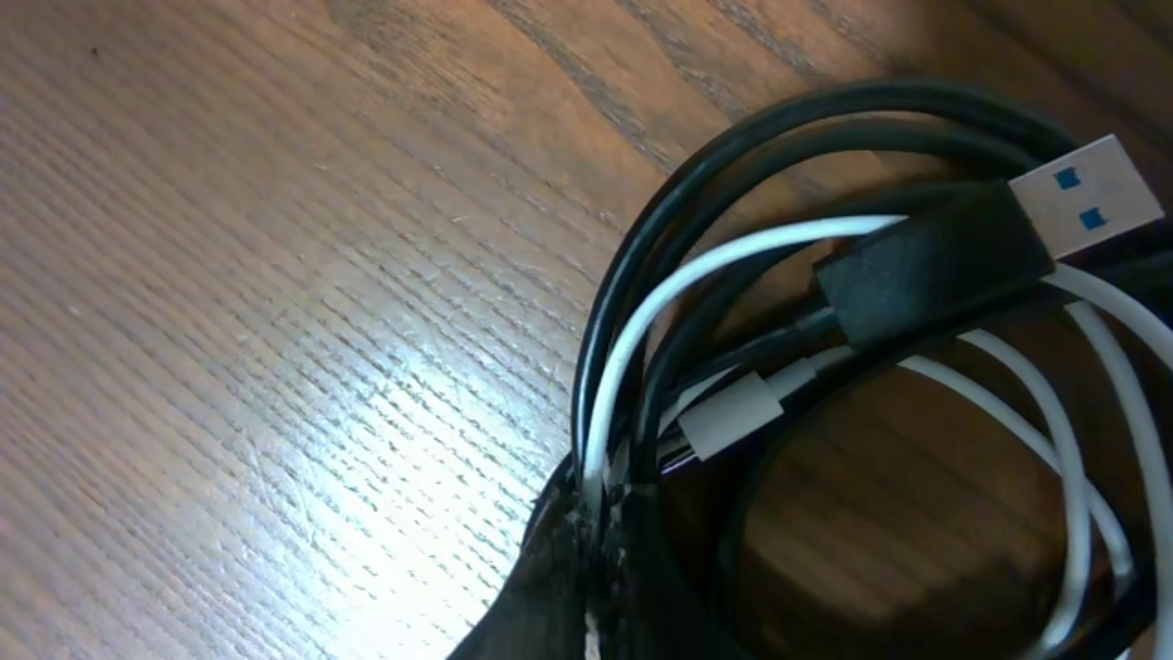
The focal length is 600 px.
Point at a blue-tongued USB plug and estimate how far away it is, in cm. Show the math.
Pixel: (1084, 193)
Opposite edges: (1065, 154), (1105, 239)
Size in the image = sqrt((1105 - 1065)^2 + (239 - 154)^2) = 94 px
Physical size ≈ 1.2 cm
Distance = focal length * physical size / size in the image = 600 * 1.2 / 94 = 7.7 cm
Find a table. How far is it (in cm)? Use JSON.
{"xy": [275, 275], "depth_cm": 12.0}
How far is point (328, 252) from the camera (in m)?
0.118
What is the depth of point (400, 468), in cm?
11.9
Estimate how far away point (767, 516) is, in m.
0.110
